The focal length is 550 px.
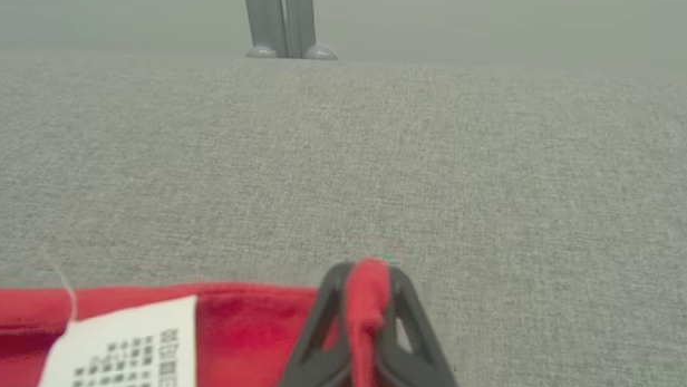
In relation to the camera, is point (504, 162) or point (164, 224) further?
point (504, 162)

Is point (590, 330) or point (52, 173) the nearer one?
point (590, 330)

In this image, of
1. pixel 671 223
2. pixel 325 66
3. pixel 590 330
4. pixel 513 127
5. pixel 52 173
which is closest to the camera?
pixel 590 330

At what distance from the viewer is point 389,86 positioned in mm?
312

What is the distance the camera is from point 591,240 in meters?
0.203

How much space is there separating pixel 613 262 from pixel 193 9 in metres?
0.570

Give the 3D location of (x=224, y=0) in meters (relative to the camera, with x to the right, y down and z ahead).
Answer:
(-0.131, -0.213, 0.628)

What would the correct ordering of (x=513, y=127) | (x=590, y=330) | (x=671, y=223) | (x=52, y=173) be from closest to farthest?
(x=590, y=330) → (x=671, y=223) → (x=52, y=173) → (x=513, y=127)

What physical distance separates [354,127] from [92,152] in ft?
0.399

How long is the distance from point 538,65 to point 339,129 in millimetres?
417

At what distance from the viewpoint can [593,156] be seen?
0.247 meters

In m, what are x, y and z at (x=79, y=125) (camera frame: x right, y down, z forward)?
(-0.129, -0.033, 0.273)

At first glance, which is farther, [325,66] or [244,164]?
[325,66]

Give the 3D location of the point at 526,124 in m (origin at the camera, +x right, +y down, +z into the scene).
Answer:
(0.089, -0.033, 0.270)

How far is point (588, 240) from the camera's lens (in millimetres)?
203

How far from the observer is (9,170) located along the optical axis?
24.3 cm

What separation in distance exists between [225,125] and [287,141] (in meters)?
0.035

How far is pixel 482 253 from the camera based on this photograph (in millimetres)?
197

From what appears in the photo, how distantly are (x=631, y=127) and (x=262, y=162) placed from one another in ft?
0.582

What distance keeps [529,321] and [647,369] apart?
0.036 metres

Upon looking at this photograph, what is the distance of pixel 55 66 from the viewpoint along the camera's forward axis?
341 millimetres

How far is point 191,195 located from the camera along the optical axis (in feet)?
0.739

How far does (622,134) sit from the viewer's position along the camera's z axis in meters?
0.262
